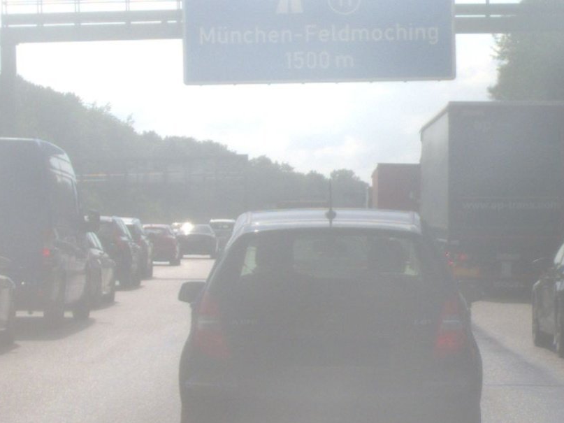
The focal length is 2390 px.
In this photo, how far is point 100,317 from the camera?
32.7 meters

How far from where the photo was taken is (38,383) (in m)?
22.4

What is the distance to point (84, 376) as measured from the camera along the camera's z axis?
23535 mm

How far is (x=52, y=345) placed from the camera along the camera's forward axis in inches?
1132

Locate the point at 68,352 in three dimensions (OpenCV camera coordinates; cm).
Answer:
(-244, 161, 2743)

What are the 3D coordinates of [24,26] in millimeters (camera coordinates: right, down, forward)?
(-7590, -5400, 71071)

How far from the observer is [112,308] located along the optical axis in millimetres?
37550

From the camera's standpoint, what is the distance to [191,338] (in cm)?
1332

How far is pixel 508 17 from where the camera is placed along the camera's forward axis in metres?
70.3

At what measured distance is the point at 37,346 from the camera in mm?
28746

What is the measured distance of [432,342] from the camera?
13.3 metres
